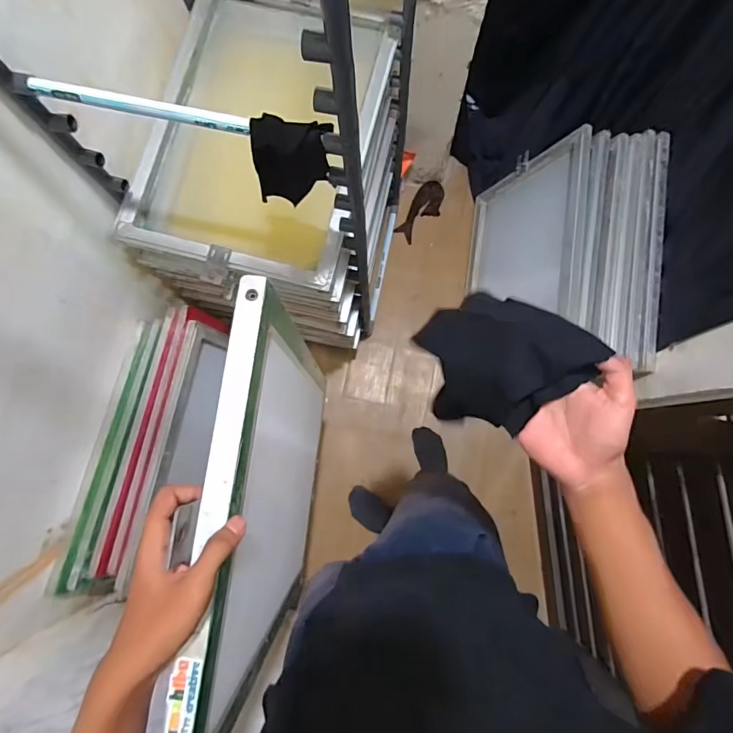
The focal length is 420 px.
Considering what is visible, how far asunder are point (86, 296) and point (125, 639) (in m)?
0.79

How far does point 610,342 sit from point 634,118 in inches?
25.97

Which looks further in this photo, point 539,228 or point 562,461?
point 539,228

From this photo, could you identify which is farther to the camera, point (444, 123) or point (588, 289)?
point (444, 123)

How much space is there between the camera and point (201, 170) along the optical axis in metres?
0.96

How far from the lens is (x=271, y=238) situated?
1.01m

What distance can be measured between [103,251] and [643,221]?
1305mm

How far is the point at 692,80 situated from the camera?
3.331 ft

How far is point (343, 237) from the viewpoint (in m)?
0.88

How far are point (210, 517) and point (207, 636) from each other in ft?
0.30

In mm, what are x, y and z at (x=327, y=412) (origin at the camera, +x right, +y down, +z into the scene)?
(-136, 161, 1466)

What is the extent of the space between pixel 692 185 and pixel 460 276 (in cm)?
71.4

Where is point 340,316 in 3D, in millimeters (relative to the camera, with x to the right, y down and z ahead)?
(-67, -130, 1098)

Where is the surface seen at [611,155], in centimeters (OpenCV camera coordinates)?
(66.7, -57.4, 114.6)

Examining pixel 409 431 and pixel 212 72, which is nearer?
pixel 212 72

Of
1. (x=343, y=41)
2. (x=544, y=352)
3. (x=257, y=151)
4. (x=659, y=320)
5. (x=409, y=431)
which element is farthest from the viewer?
(x=409, y=431)

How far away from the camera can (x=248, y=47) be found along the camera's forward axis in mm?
986

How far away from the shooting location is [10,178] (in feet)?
2.21

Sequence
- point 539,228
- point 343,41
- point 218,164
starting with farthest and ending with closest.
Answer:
point 539,228
point 218,164
point 343,41

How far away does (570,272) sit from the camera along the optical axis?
43.88 inches

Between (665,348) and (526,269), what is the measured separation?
43.1 cm

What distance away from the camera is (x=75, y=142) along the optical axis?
762mm

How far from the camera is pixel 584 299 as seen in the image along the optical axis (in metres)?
1.09
